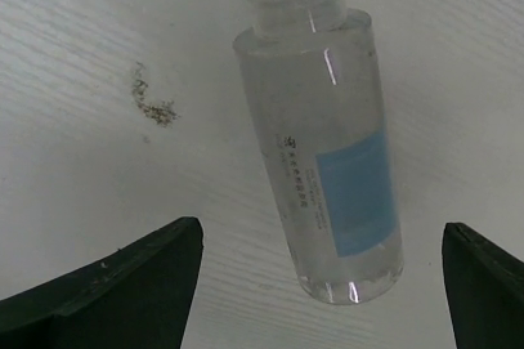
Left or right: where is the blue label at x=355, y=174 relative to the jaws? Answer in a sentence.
For alignment with the blue label at x=355, y=174, the direction of travel is right.

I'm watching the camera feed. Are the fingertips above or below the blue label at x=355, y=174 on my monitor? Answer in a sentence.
In the photo, the fingertips are below the blue label at x=355, y=174.

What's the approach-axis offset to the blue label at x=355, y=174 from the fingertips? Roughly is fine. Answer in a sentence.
For the fingertips to be even with the blue label at x=355, y=174, the arm must advance 1 centimeter.

